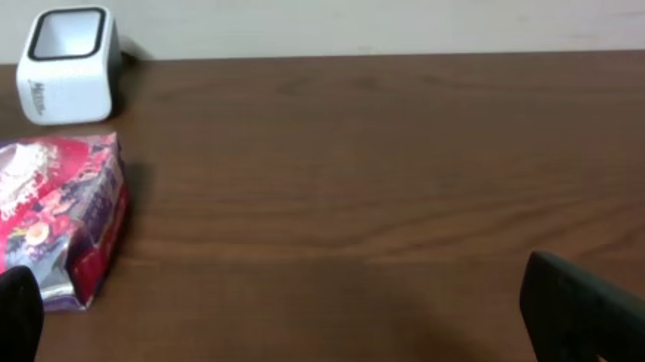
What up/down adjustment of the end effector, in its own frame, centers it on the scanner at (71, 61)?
down 0.059 meters

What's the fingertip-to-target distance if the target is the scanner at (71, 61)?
~0.428 meters

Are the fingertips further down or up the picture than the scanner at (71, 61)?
down

